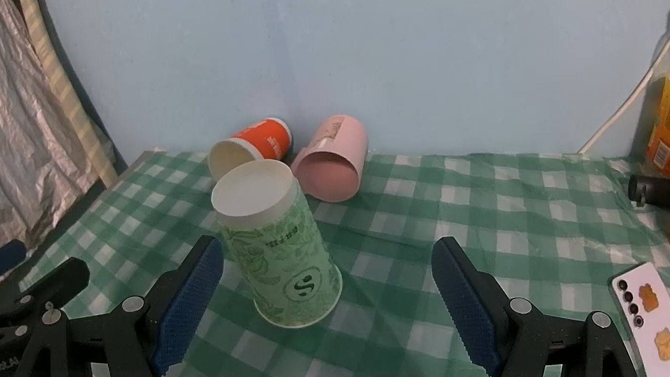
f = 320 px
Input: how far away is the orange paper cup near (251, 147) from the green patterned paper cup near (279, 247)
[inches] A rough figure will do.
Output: approx. 8 in
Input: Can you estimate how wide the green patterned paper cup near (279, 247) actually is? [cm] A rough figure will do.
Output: approx. 7 cm
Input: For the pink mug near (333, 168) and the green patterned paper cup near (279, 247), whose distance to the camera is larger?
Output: the pink mug
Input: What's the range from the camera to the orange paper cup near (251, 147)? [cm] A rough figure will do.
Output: approx. 38 cm
